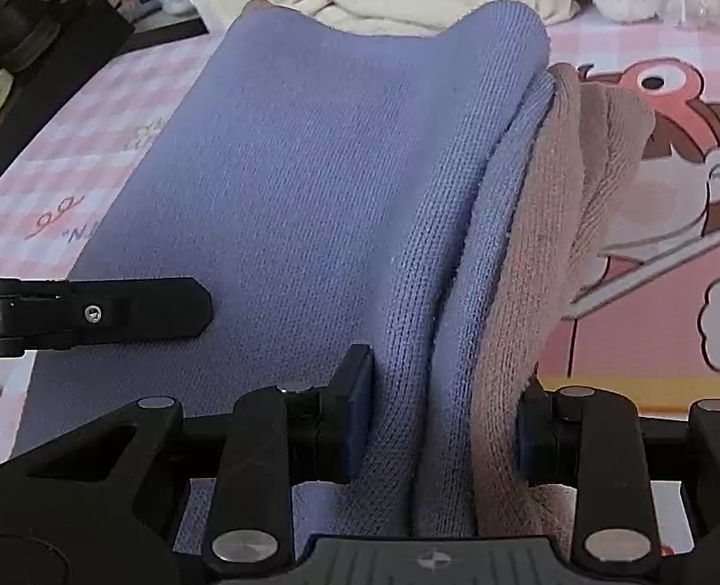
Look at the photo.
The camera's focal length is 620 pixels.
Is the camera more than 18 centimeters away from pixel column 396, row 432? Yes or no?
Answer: No
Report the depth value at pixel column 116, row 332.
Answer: 14.5 centimeters.
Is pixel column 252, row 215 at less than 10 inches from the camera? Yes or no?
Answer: Yes
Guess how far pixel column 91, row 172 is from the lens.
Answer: That's 49.4 centimeters.
